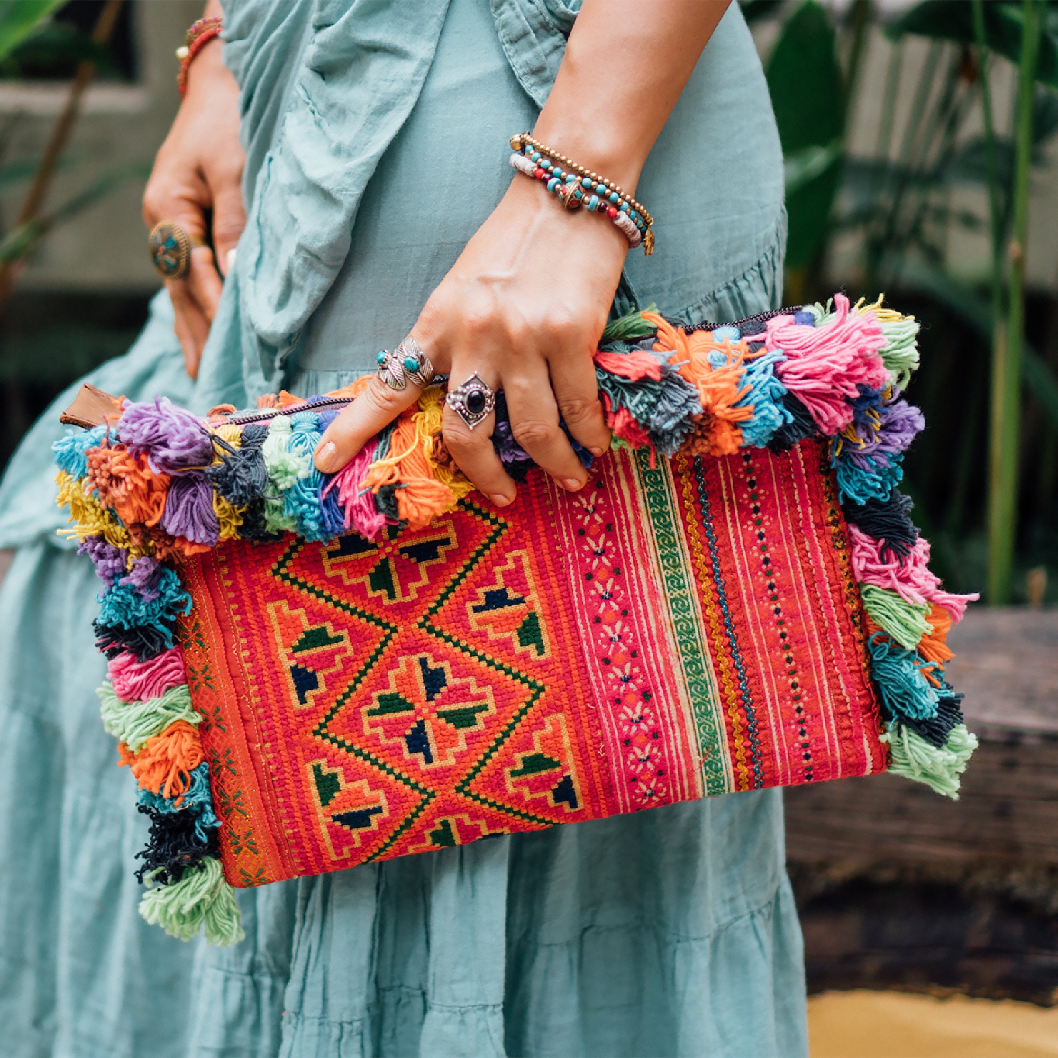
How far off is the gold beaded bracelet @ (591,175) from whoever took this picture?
51.6 cm.
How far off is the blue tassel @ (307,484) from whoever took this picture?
53.0 cm.
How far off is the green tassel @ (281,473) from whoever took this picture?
52.8 cm.
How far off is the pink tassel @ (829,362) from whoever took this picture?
52.7 cm.
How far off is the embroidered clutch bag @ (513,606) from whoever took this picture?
56.4 cm.
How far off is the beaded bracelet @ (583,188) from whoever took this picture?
51.5 cm.
